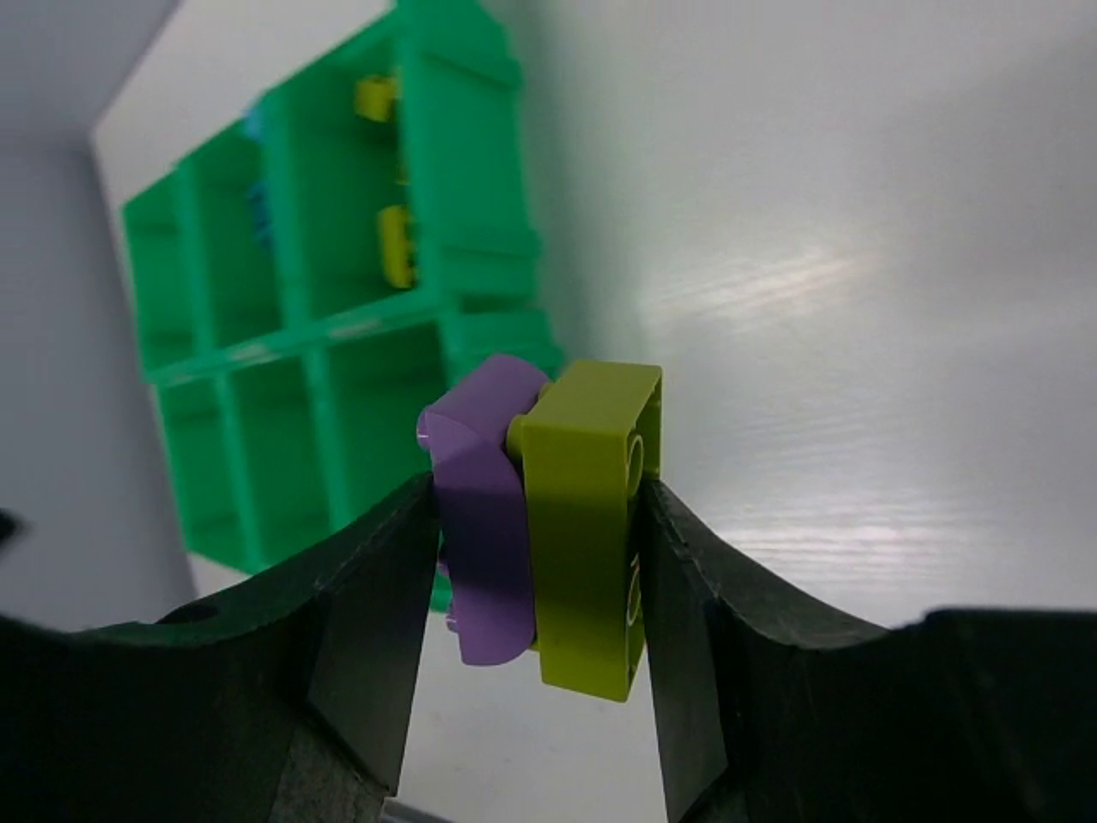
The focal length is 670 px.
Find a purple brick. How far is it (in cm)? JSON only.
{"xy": [484, 534], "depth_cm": 13.4}
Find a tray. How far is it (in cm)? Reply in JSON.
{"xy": [311, 258], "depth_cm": 37.2}
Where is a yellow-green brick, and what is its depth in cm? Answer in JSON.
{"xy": [587, 523], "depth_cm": 12.5}
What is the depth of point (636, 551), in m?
0.14
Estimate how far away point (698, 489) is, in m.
0.33
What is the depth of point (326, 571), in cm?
9.0
